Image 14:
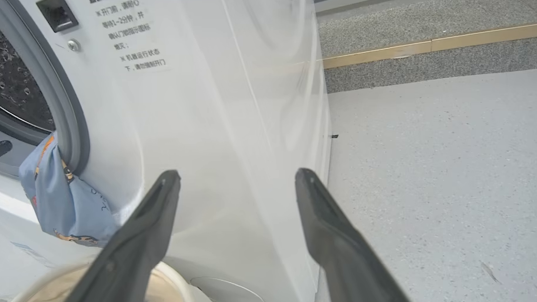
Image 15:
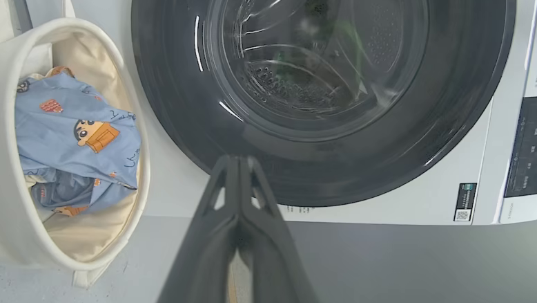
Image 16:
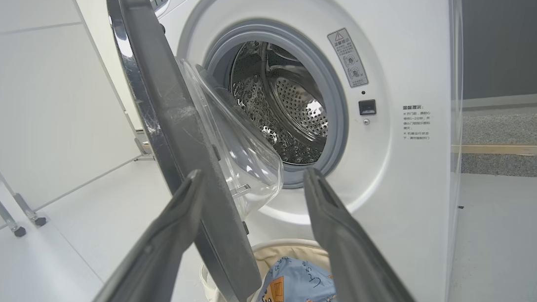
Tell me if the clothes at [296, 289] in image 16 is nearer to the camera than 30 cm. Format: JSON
{"answer": false}
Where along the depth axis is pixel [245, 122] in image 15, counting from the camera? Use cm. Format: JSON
{"answer_cm": 53.3}
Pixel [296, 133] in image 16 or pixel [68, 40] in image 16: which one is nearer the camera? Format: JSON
{"answer": "pixel [296, 133] in image 16"}
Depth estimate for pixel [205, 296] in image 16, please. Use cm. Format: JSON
{"answer_cm": 70.5}
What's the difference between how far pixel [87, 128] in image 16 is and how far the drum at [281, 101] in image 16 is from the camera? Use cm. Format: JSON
{"answer_cm": 93.0}
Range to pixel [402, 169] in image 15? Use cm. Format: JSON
{"answer_cm": 48.3}
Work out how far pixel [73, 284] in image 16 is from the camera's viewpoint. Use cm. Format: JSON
{"answer_cm": 87.8}
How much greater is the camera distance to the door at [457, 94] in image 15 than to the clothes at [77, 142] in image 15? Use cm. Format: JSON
{"answer_cm": 6.2}
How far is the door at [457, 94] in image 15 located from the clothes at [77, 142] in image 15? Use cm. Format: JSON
{"answer_cm": 47.2}
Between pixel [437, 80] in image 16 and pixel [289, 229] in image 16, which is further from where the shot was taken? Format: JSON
{"answer": "pixel [289, 229] in image 16"}
